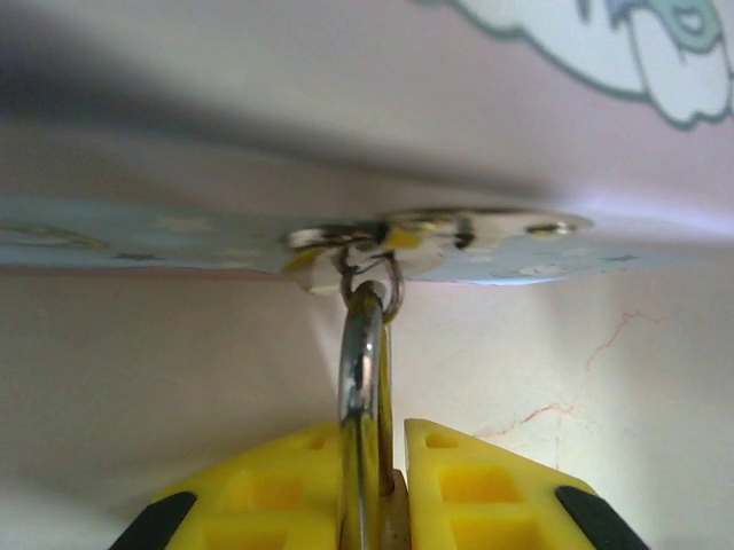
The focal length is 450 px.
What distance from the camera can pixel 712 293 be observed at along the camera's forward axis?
0.645ft

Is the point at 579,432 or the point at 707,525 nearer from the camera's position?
the point at 579,432

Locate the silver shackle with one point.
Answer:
(361,368)

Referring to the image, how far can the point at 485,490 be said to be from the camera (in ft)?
0.237

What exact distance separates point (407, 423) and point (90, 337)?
0.197 feet

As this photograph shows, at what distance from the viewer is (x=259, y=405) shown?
0.302ft

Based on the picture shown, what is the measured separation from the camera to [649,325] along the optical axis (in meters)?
0.168

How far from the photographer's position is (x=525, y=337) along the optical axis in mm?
134

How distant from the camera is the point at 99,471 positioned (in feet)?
0.253

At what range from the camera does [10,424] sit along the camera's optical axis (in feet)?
0.236

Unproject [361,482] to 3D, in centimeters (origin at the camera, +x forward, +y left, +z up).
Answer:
(6.8, 0.1, -3.2)

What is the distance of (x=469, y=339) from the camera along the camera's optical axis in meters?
0.122

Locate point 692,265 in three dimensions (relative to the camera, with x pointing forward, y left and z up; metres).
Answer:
(0.190, -0.138, 0.004)

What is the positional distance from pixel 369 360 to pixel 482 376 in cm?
6.5

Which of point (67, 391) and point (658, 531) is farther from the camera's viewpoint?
point (658, 531)

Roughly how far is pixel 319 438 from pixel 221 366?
0.024 m

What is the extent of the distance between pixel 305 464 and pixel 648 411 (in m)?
0.145

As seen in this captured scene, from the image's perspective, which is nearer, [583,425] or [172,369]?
[172,369]
